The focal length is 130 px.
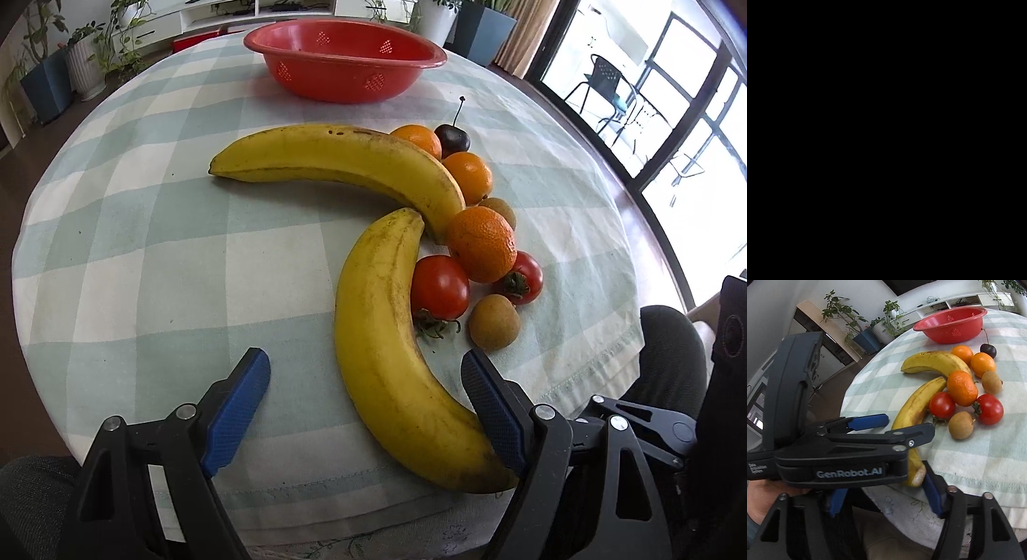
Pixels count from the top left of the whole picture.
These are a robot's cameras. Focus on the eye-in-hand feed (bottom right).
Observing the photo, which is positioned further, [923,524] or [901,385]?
[901,385]

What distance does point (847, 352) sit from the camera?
275.0 cm

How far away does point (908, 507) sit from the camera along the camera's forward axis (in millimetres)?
102

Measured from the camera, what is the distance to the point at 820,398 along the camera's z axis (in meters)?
3.28

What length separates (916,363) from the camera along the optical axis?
0.20 meters

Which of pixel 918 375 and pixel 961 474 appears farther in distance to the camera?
pixel 918 375

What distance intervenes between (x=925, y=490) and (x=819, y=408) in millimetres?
3150

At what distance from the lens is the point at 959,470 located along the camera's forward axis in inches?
3.84

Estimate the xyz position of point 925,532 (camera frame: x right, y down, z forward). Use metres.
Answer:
(0.035, 0.097, 0.081)

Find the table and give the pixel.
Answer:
[1003, 463]

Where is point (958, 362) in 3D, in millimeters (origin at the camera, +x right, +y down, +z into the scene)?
(86, -71, 132)

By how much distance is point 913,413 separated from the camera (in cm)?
14.3

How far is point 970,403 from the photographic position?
10.9 cm

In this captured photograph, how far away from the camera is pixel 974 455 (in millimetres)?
96

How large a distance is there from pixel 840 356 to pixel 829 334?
2.271 feet

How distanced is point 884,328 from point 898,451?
2.46 metres

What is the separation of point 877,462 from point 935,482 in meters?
0.05

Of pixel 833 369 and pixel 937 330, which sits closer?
pixel 937 330
